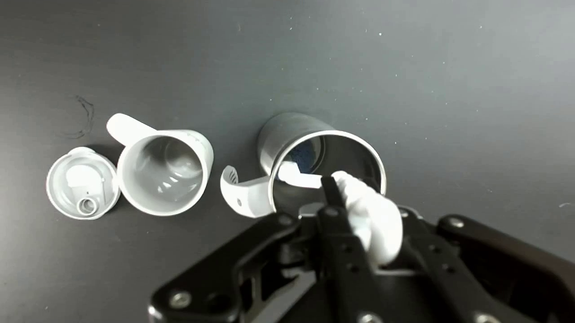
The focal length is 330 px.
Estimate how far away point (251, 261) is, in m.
0.10
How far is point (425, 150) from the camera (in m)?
0.48
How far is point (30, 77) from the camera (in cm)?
40.7
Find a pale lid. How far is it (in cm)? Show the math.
Location: (82, 179)
Opposite edges: (61, 157), (105, 213)
Size in the image = √((105 − 61)² + (213 − 157)²) = 71 px
Real size ≈ 8.9 cm
Distance = focal length × real size ÷ size in the image = 330 × 8.9 ÷ 71 = 41.4 cm
